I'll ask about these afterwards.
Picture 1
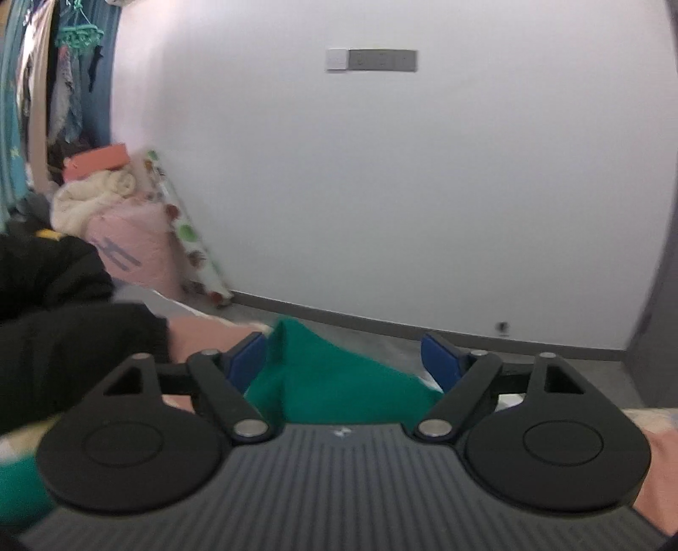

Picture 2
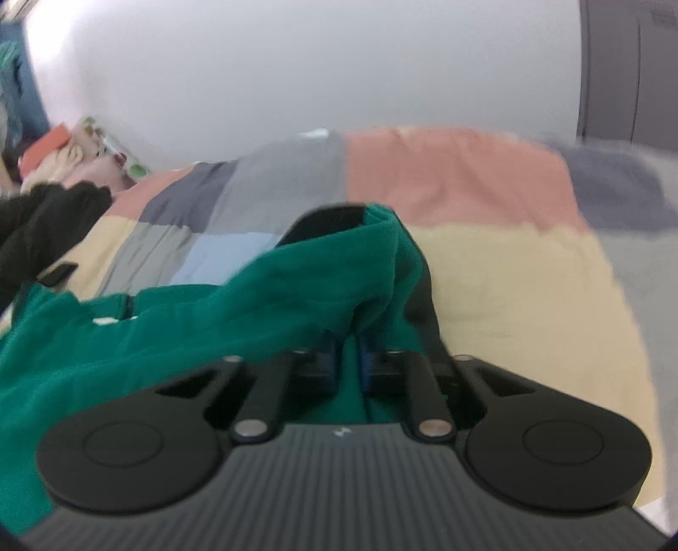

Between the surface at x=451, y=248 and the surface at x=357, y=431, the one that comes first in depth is the surface at x=357, y=431.
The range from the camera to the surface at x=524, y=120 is forty-two inches.
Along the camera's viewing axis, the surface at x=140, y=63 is forty-one inches out.
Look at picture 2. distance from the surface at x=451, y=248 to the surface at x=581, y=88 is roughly fifty-four inches
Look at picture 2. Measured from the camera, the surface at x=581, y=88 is thirty-six inches away.
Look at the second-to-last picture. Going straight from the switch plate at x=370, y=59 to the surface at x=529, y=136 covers twenty-seven inches.
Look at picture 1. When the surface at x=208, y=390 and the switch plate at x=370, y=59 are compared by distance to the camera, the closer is the surface at x=208, y=390.
